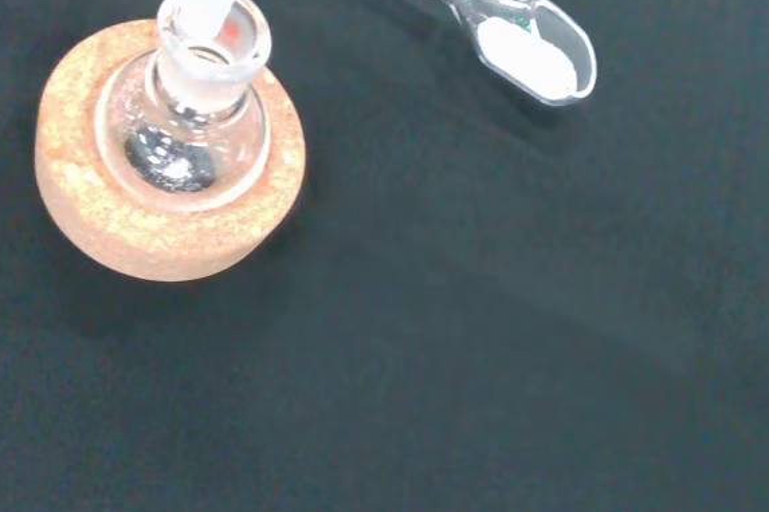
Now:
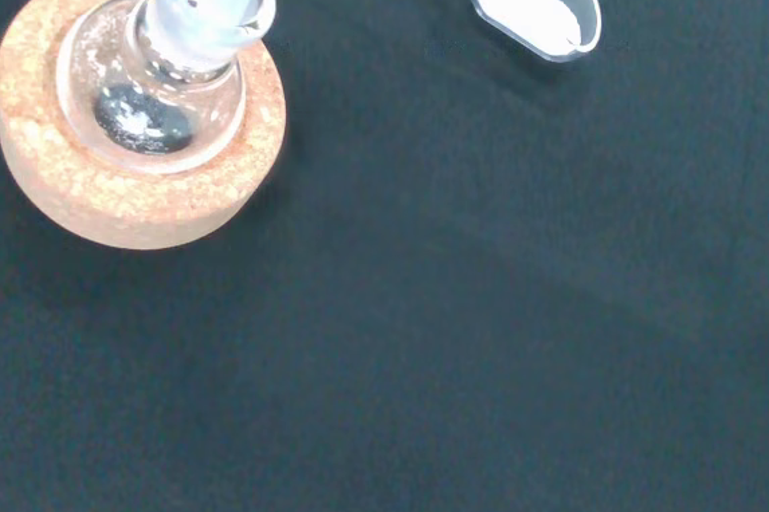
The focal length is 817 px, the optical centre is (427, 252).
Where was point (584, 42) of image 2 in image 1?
[580, 88]
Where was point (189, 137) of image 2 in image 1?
[217, 177]
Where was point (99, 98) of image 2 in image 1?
[134, 142]
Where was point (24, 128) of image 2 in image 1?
[65, 169]
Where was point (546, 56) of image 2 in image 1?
[545, 101]
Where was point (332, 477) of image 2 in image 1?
[342, 499]
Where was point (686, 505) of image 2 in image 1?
out of view
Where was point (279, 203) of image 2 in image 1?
[295, 237]
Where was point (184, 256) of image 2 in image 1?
[206, 288]
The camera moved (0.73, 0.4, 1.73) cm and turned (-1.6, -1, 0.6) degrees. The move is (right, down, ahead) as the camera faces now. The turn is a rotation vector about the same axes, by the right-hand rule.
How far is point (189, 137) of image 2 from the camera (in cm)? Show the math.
In image 1: (217, 177)
Lens distortion: small
Without the rotation = (217, 177) rotated by (1.6, 1, -0.6) degrees = (231, 156)
Disparity in x = 231 - 189 = 42 px
Pixels from centre = 231 - 427 = -196 px
Depth = (focal length * move right - pixels from centre * move ahead) / disparity = (817 * 0.73 - (-196) * 1.73) / 42 = (596.41 - (-339.08)) / 42 = 935.49 / 42 = 22.3 cm
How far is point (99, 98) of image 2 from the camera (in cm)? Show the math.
In image 1: (134, 142)
Lens distortion: small
Without the rotation = (134, 142) rotated by (1.6, 1, -0.6) degrees = (148, 122)
Disparity in x = 148 - 99 = 49 px
Pixels from centre = 148 - 427 = -279 px
Depth = (focal length * move right - pixels from centre * move ahead) / disparity = (817 * 0.73 - (-279) * 1.73) / 49 = (596.41 - (-482.67)) / 49 = 1079.08 / 49 = 22.0 cm
